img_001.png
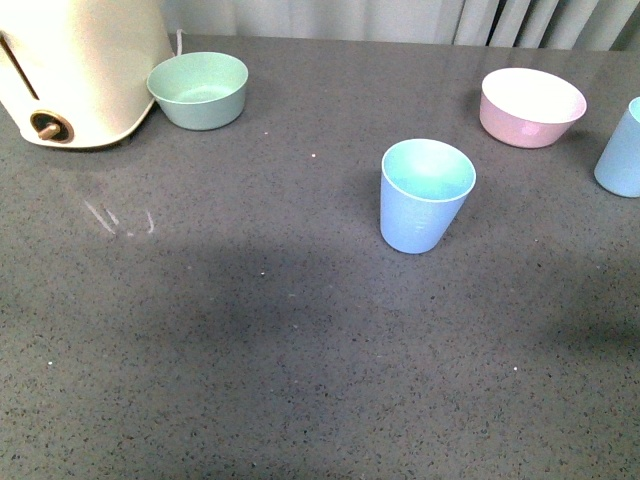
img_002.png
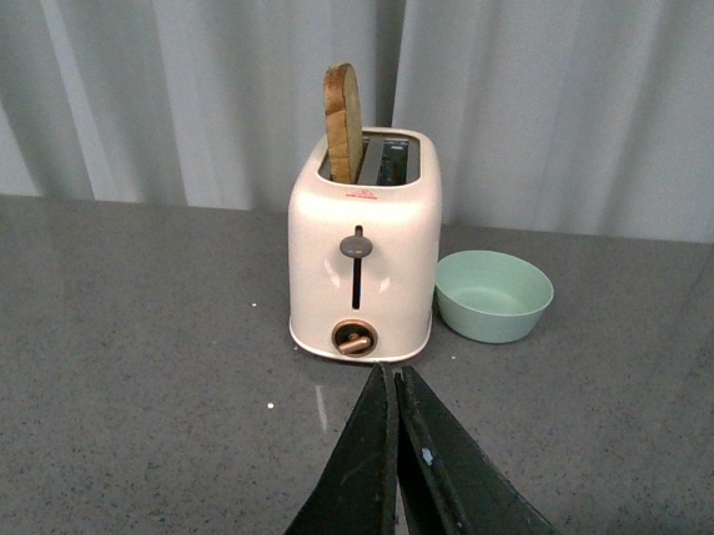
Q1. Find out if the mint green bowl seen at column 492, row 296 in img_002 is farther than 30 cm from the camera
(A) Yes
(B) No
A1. (A) Yes

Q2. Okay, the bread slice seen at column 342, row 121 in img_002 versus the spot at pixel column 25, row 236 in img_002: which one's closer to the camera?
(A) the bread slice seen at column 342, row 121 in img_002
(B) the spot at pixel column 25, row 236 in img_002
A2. (A) the bread slice seen at column 342, row 121 in img_002

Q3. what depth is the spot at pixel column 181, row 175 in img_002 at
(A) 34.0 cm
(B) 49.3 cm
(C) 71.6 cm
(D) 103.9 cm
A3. (C) 71.6 cm

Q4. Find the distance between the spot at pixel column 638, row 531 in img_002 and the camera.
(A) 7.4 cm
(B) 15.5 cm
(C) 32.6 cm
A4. (C) 32.6 cm

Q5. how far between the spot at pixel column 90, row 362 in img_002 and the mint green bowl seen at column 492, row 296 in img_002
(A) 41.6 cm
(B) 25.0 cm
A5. (A) 41.6 cm

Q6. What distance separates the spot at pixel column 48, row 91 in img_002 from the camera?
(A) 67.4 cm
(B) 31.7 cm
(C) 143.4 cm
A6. (A) 67.4 cm

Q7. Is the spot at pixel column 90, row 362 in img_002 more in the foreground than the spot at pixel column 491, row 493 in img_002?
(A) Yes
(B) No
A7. (B) No

